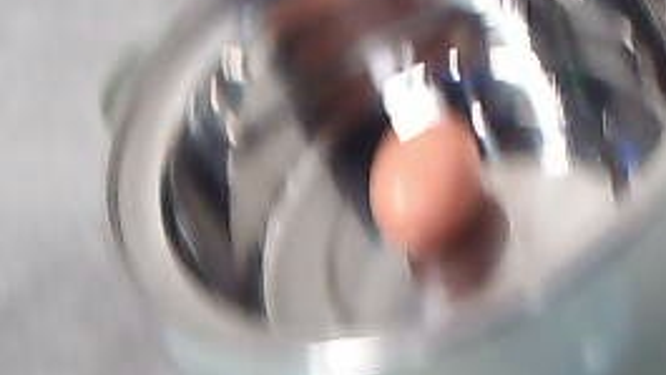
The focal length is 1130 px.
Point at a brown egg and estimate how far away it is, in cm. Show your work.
Pixel: (425, 174)
Endpoints: (415, 136), (440, 249)
Size in the image = sqrt((440 - 415)**2 + (249 - 136)**2) = 116 px
Physical size ~ 4.6 cm
Distance = focal length * physical size / size in the image = 1130 * 4.6 / 116 = 44.8 cm
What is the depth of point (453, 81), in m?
0.490
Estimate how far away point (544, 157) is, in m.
0.500
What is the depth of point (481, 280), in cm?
47.5
